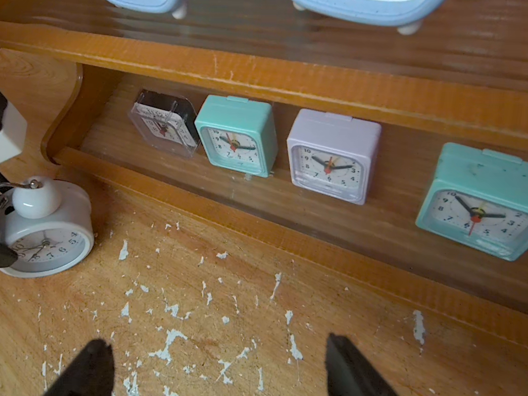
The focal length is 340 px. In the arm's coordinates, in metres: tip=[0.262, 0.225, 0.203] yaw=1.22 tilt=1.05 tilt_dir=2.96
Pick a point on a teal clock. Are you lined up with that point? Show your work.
Teal clock: pixel (491, 206)
Where the gripper would land if lowered vertically: (294, 382)
Error right in the picture: about 0.131 m
Error up in the picture: about 0.081 m
Picture right, in the arm's axes = (cos(yaw), sin(yaw)) = (cos(1.22), sin(1.22)) = (0.344, 0.939)
Picture up, in the arm's axes = (-sin(yaw), cos(yaw)) = (-0.939, 0.344)
Move = error right * picture right + error up * picture up = 0.131 * (0.344, 0.939) + 0.081 * (-0.939, 0.344) = (-0.031, 0.151) m
Target = tip + move = (0.262, 0.225) + (-0.031, 0.151) = (0.231, 0.376) m
Distance to move = sqrt((-0.031)^2 + 0.151^2) = 0.154 m
Lined up (within 0.02 m)? 0.154 >= 0.02, so no
